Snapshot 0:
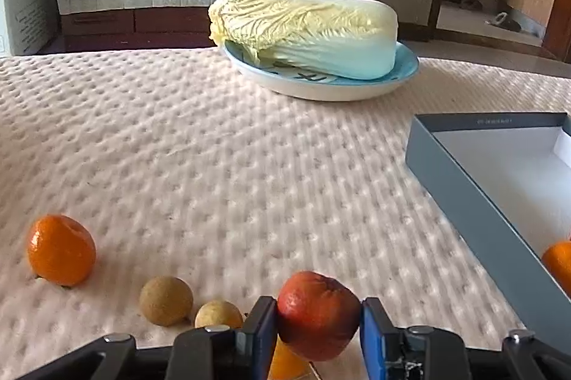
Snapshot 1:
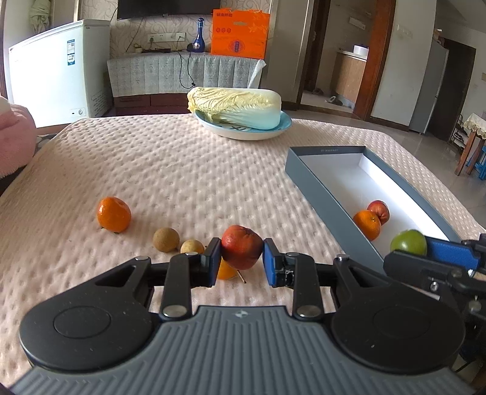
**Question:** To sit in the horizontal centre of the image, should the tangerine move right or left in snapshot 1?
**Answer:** right

